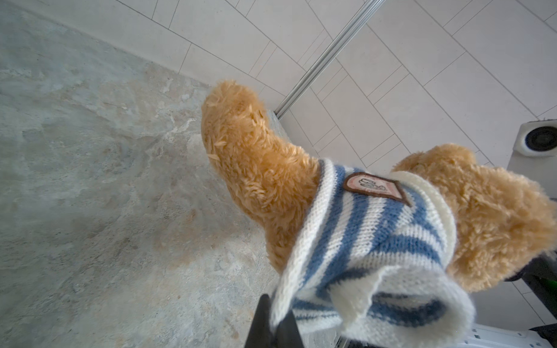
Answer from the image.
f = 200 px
(1) How much distance separates the camera from pixel x=351, y=34?
a) 14.5 cm
b) 25.4 cm
c) 44.4 cm
d) 77.6 cm
Solution: d)
(2) How far away from the viewer does pixel x=157, y=60 sit?
a) 51.6 cm
b) 76.3 cm
Solution: a)
(3) How much distance separates the camera from pixel x=380, y=105?
a) 12.7 cm
b) 22.8 cm
c) 40.8 cm
d) 73.3 cm
Solution: d)
(4) Which is nearer to the camera, would you say: pixel x=214, y=286 or pixel x=158, y=52?
a) pixel x=158, y=52
b) pixel x=214, y=286
Solution: b)
